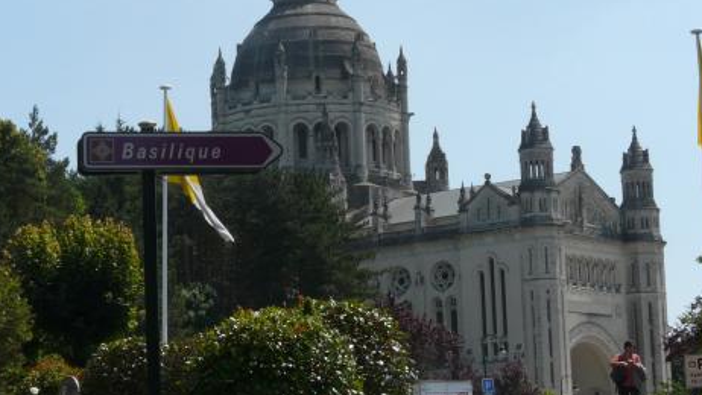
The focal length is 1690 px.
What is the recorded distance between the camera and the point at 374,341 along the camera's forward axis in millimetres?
18437

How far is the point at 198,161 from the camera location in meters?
11.5

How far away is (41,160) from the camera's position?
75965 mm

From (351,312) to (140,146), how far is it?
759 centimetres

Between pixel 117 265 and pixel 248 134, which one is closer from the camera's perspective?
pixel 248 134

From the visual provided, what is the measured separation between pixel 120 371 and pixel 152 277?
1182 centimetres

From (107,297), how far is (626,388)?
25503mm

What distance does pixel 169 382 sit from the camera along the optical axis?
21994 millimetres

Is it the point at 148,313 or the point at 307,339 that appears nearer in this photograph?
the point at 148,313

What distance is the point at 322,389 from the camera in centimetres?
1497

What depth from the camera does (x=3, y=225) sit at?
6131cm

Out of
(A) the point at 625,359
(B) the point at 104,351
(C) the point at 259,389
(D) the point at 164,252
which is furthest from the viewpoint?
(D) the point at 164,252

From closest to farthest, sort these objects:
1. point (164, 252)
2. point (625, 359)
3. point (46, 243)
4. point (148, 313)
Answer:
point (148, 313), point (625, 359), point (164, 252), point (46, 243)

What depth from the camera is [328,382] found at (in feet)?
49.3

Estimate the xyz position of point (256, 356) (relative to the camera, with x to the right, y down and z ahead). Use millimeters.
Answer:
(-834, 1396, 14819)

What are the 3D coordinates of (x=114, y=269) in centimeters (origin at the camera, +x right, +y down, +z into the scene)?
(-752, 230, 5360)

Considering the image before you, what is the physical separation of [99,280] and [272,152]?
42.3 meters

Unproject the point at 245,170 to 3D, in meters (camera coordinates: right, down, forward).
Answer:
(-0.73, -0.18, 11.69)

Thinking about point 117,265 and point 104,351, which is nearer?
point 104,351

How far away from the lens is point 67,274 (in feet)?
174

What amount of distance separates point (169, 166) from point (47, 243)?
139 ft

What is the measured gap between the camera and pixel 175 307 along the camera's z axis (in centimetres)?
6554

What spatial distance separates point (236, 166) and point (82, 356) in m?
42.3
